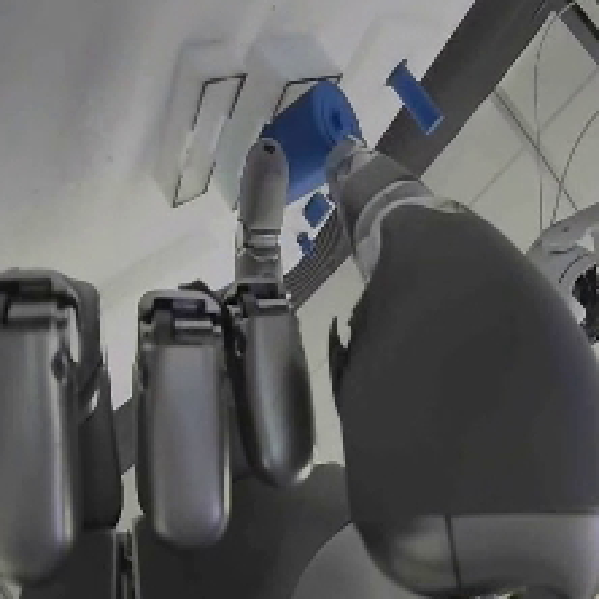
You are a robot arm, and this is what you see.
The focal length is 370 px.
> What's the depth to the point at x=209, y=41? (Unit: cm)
Around 10.5 centimeters
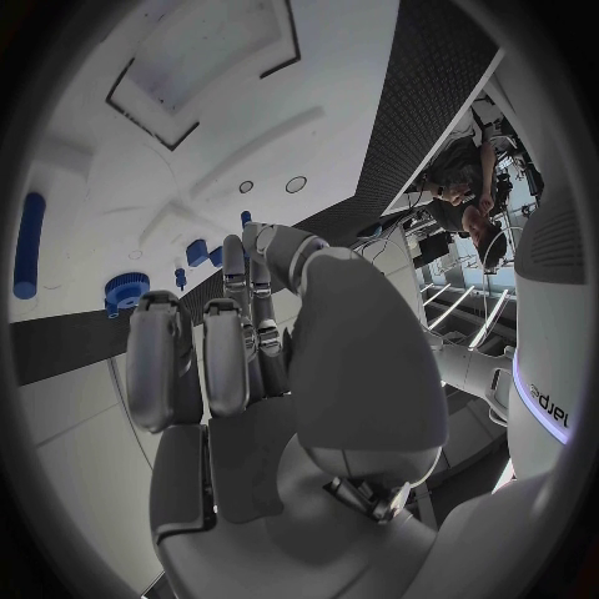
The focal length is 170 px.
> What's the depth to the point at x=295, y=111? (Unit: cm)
Around 8.1 centimeters
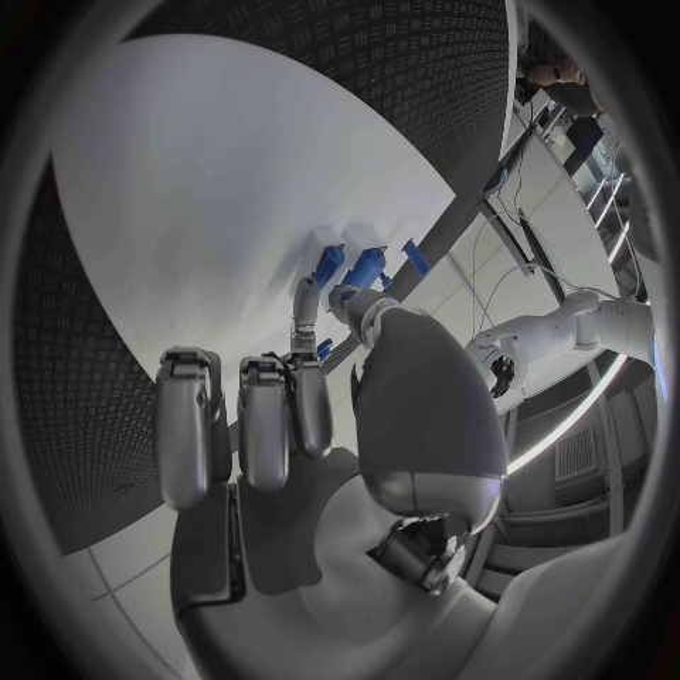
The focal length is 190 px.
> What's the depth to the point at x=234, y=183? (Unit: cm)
Around 5.5 centimeters
